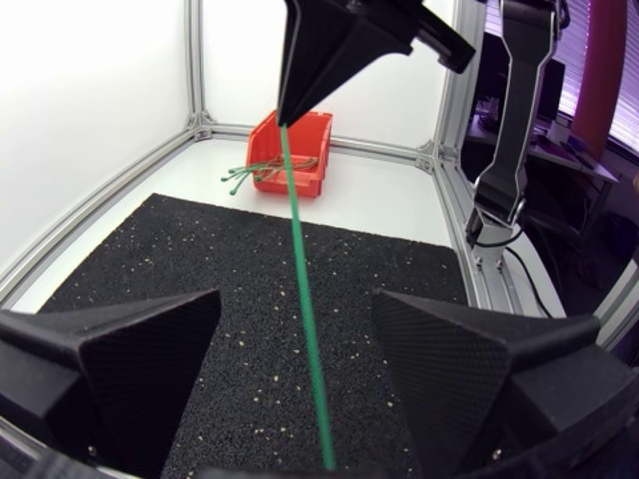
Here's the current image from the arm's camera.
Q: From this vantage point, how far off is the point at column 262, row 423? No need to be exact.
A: 10 inches
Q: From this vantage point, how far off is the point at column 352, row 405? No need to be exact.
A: 11 inches
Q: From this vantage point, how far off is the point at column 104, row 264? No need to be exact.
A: 15 inches
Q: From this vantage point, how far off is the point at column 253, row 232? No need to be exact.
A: 19 inches
